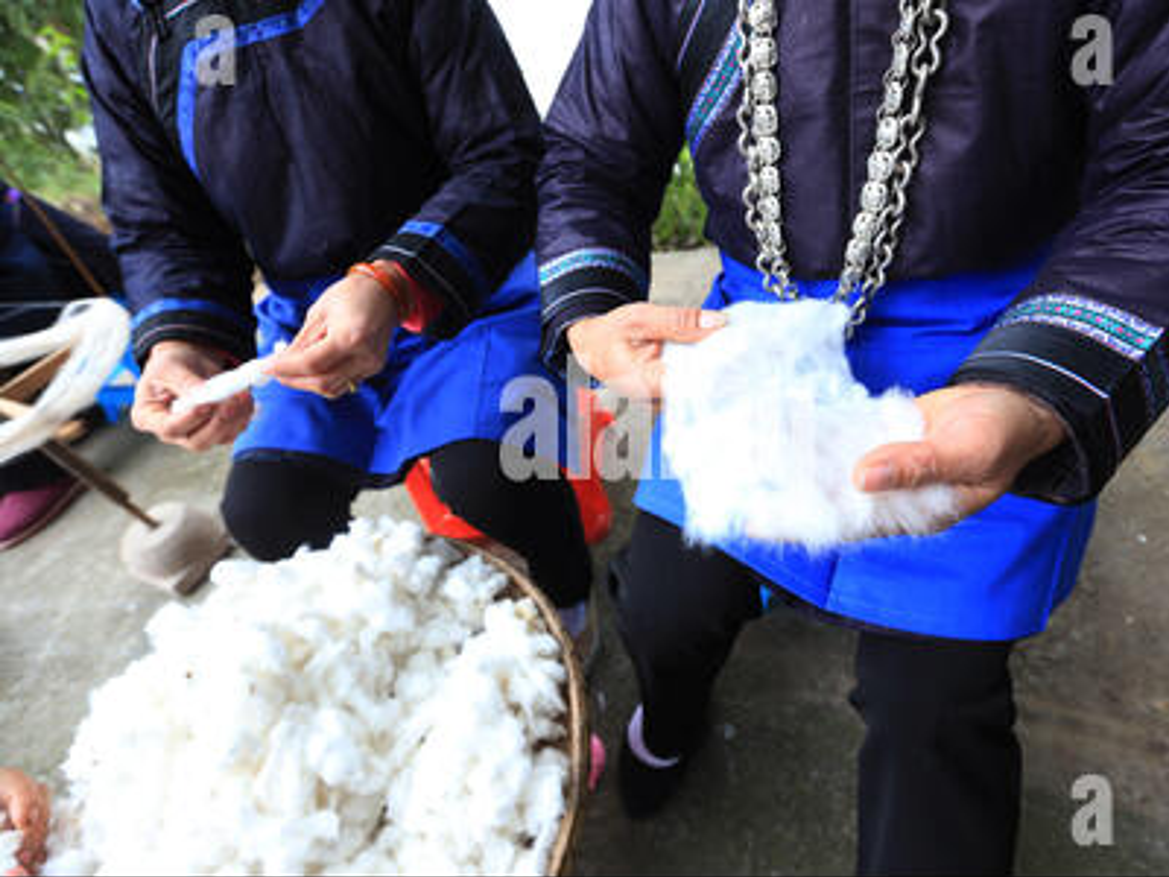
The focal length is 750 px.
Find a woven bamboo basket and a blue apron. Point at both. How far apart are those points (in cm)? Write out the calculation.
Woven bamboo basket: pixel (574, 703), depth: about 66.2 cm
Blue apron: pixel (951, 562), depth: about 67.0 cm
Difference in the image plane: about 36.0 cm
Depth difference = 67.0 - 66.2 = 0.8 cm
Total distance = sqrt(difference in the image plane^2 + depth difference^2) = sqrt(36.0^2 + 0.8^2) = 36.0 cm
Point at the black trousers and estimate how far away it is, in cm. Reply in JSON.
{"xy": [892, 694], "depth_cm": 69.0}
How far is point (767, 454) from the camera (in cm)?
57.4
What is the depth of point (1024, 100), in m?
0.587
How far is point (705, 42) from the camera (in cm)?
68.0
